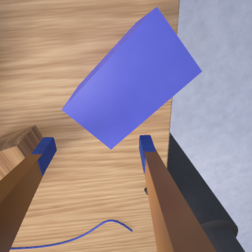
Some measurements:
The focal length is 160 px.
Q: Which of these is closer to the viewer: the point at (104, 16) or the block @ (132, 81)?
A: The block @ (132, 81)
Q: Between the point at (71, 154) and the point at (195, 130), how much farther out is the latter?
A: 96.2 cm
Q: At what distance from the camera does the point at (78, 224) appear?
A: 27.3 cm
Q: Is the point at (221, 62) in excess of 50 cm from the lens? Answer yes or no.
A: Yes
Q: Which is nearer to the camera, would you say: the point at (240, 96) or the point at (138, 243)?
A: The point at (138, 243)
